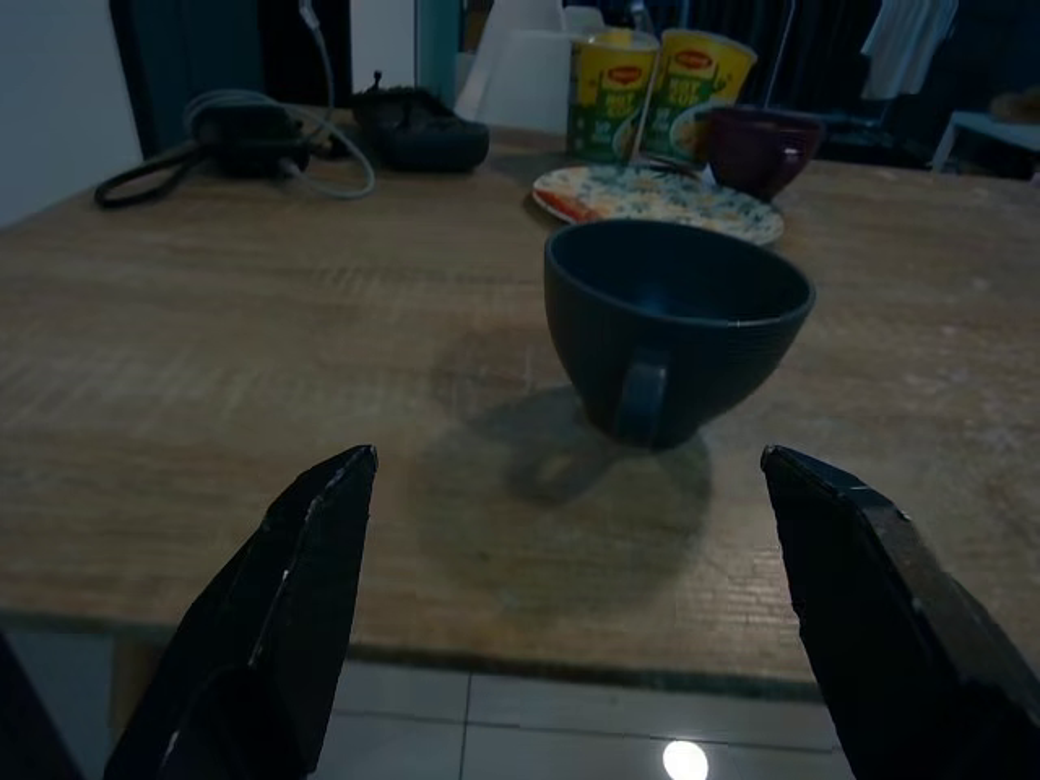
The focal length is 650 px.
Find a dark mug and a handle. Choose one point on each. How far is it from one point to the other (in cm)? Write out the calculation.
Dark mug: at (673, 288), depth ≈ 28.6 cm
Handle: at (637, 418), depth ≈ 19.6 cm
Offset in the image plane ≈ 6.3 cm
Depth offset = 28.6 - 19.6 = 9.0 cm
Straight-line distance = sqrt(offset in the image plane^2 + depth offset^2) = sqrt(6.3^2 + 9.0^2) = 11.0 cm
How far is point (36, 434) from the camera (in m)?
0.241
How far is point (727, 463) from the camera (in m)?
0.257
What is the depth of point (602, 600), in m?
0.198
